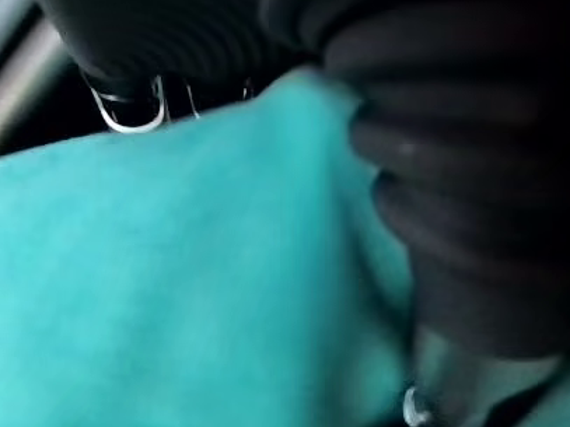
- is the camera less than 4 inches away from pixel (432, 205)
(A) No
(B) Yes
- B
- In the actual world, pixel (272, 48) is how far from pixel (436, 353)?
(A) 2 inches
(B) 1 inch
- A
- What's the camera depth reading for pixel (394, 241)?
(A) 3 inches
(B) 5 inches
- A
